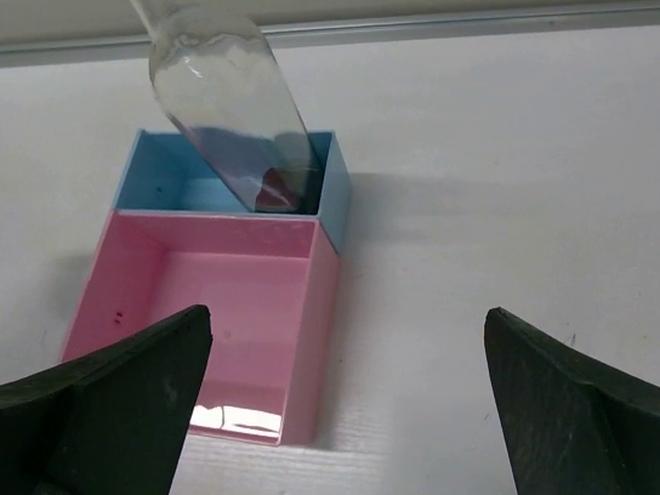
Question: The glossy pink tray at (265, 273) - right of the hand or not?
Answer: nope

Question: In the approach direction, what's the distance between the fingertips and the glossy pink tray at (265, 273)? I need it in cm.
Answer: I'd say 16.4 cm.

